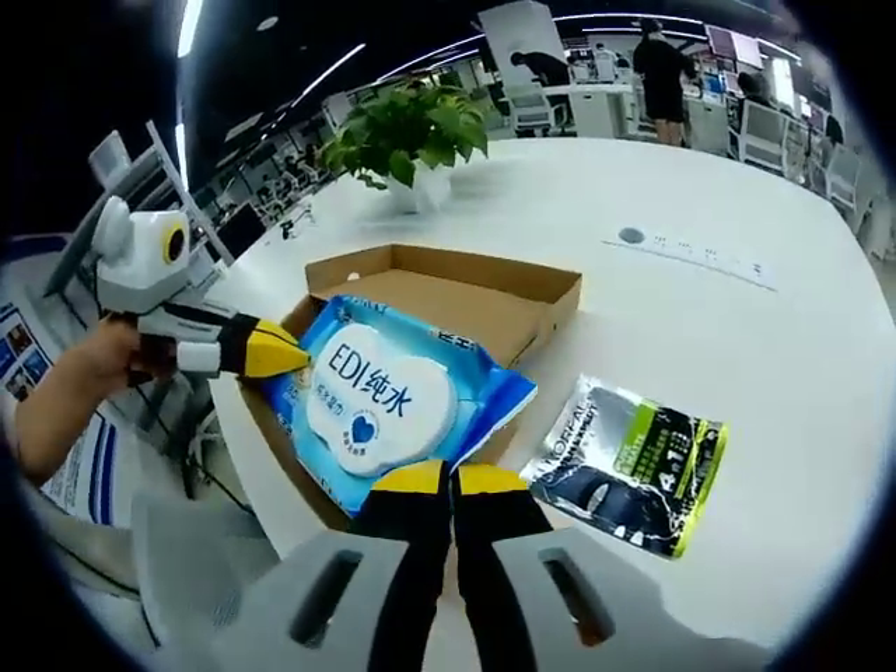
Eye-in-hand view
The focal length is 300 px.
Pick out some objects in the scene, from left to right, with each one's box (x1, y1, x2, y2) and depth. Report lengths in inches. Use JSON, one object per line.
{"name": "computer monitor", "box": [207, 203, 266, 262], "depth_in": 81.4}
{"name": "open cardboard box", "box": [241, 245, 581, 529], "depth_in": 12.2}
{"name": "white office chair", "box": [253, 197, 288, 228], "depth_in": 182.2}
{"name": "green potted plant", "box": [322, 83, 487, 211], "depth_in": 19.0}
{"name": "white office chair", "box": [504, 83, 566, 133], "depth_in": 93.8}
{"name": "silver black snack pouch", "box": [521, 375, 728, 557], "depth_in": 7.0}
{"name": "white office chair", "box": [627, 81, 655, 136], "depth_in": 69.0}

